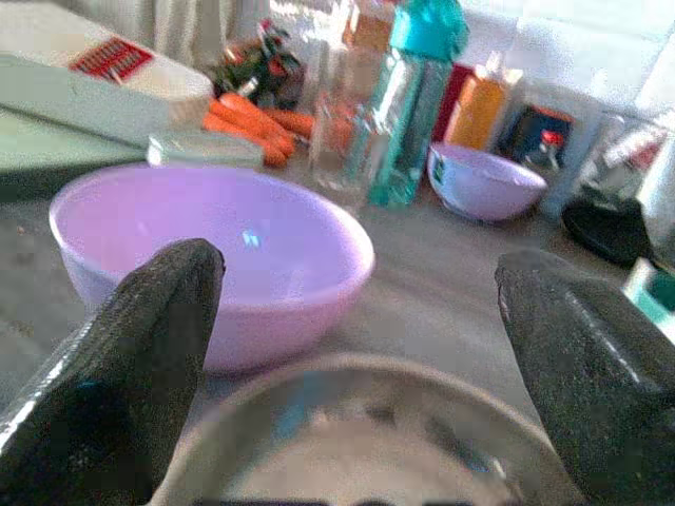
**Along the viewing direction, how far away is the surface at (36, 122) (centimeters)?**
35.4 cm

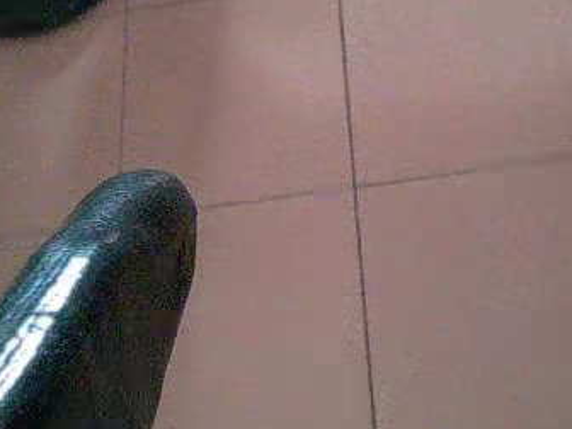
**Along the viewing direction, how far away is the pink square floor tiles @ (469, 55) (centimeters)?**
79.6 cm

